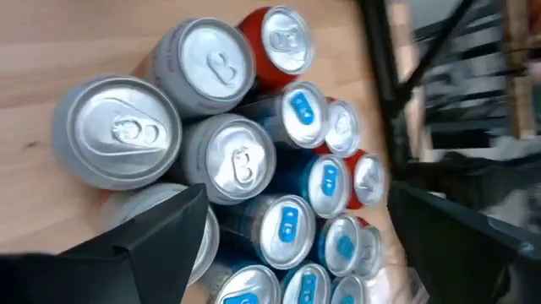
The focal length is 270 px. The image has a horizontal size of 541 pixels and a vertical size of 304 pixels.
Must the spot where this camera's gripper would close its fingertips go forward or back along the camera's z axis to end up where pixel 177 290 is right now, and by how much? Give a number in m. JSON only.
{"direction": "back", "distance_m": 0.027}

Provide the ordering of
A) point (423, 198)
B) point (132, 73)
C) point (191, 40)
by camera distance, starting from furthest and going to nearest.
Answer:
point (132, 73), point (191, 40), point (423, 198)

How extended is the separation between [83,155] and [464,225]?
158 millimetres

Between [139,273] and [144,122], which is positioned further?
[144,122]

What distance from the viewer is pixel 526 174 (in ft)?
1.293

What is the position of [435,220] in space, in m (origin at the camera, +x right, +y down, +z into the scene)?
(0.049, 0.020, 0.080)

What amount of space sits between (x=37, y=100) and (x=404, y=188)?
9.99 inches

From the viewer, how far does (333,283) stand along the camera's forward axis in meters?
0.216

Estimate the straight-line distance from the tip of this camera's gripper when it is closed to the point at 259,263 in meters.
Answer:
0.083

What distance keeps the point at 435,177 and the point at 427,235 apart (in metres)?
0.459

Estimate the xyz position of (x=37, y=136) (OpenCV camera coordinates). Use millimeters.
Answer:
(-173, -13, 208)

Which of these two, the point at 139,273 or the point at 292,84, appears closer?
the point at 139,273

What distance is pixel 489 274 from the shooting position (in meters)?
0.063

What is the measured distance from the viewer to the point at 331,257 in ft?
0.699

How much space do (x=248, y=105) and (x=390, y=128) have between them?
13.68 inches

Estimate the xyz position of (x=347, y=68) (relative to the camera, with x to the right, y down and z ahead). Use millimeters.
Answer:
(129, -134, 438)

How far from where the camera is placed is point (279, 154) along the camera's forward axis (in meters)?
0.233

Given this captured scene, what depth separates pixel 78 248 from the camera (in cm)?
6.2

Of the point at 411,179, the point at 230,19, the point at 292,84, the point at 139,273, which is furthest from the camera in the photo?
the point at 411,179

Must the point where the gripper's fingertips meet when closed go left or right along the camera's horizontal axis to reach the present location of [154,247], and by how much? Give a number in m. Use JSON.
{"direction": "left", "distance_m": 0.038}

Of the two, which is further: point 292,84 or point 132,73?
point 132,73

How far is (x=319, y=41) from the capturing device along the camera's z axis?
1.323ft

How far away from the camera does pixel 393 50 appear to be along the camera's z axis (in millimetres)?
480

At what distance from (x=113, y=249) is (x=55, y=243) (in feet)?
0.689

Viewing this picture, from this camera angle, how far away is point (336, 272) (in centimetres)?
21.4

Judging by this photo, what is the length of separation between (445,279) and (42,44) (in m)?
0.283

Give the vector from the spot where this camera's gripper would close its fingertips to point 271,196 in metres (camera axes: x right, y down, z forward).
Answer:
(-0.006, 0.011, 0.080)
